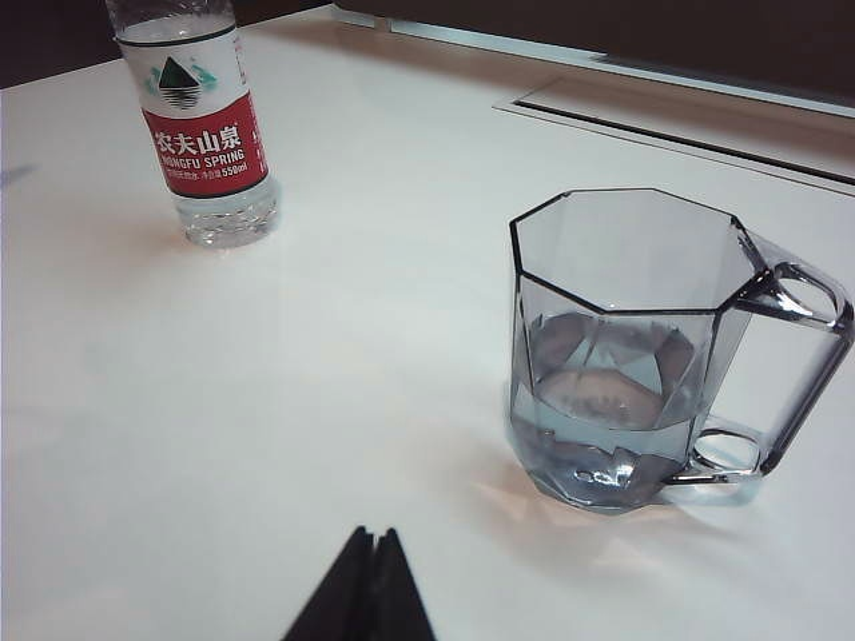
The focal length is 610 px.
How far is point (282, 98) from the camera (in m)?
0.633
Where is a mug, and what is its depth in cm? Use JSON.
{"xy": [628, 347], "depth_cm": 18.4}
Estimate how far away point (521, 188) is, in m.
0.459
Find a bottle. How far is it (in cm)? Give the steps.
Location: (201, 120)
Edges: (149, 128), (253, 103)
Span in pixels = √((253 − 149)² + (128 − 103)²) = 107 px
True span ≈ 6.2 cm
Distance = focal length × true span / span in pixels = 610 × 6.2 / 107 = 35.3 cm
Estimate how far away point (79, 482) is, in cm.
26.0
